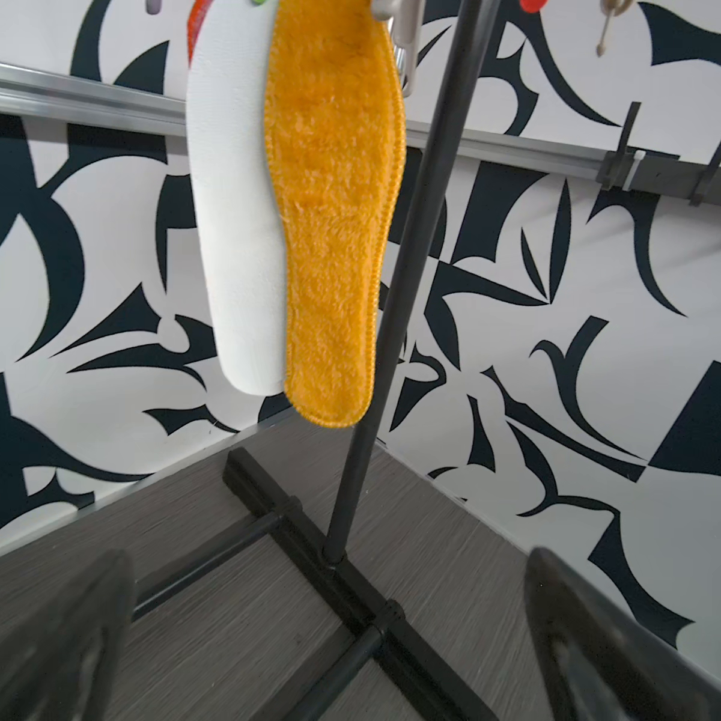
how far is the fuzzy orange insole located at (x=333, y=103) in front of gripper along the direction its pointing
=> about 6.9 inches
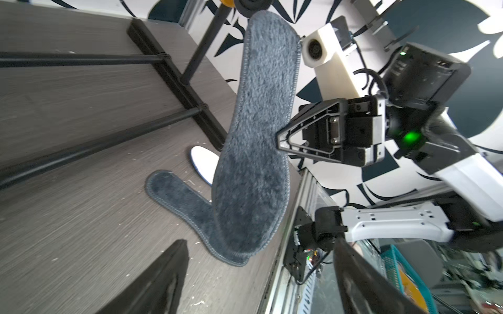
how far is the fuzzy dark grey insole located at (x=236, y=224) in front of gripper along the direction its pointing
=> about 2.9 inches
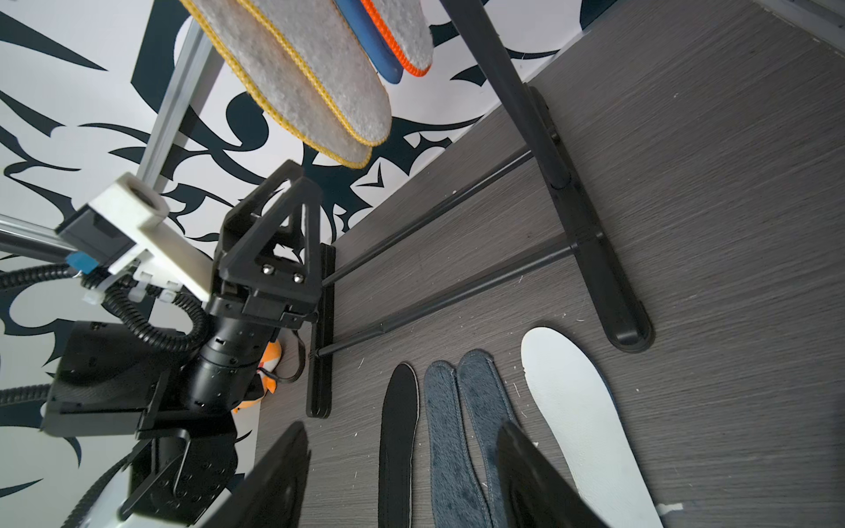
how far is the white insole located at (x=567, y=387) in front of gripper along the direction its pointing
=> about 6.8 inches
